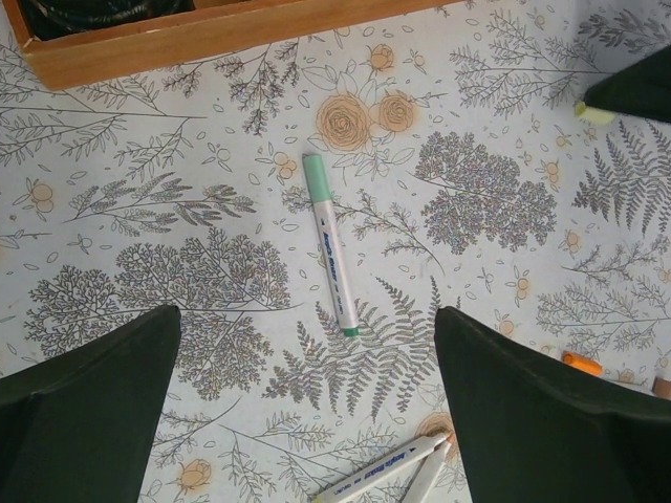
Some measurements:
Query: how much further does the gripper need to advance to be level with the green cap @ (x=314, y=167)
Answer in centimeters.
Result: approx. 15.3 centimeters
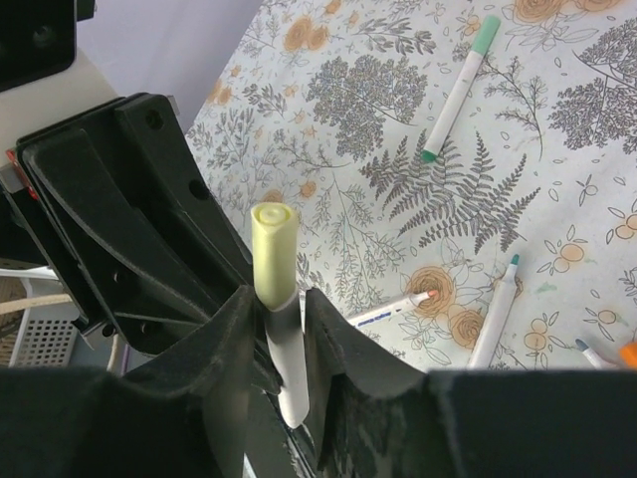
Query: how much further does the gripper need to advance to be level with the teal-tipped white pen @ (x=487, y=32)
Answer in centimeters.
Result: approx. 26.5 centimeters
